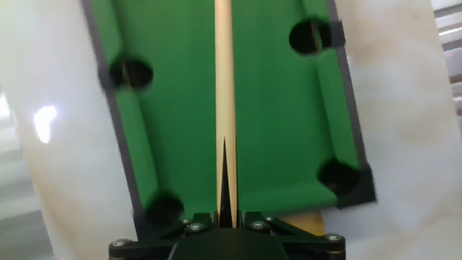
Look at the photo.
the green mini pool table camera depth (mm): 333
